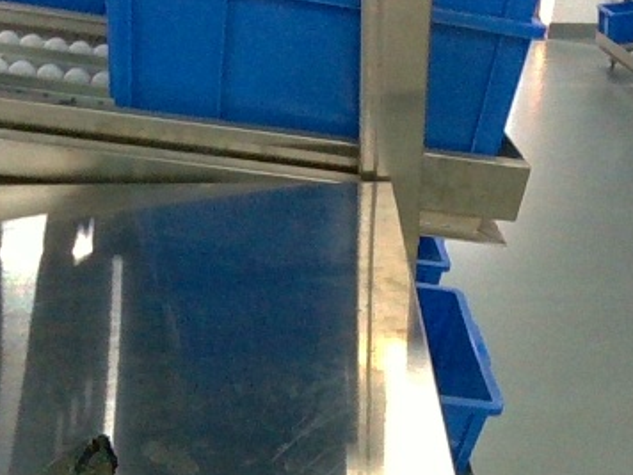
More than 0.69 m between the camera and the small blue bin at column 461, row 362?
yes

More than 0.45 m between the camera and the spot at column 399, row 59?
yes

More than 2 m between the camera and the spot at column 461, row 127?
no

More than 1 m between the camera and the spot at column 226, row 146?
no

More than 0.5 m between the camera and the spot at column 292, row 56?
yes

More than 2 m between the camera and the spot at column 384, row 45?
no

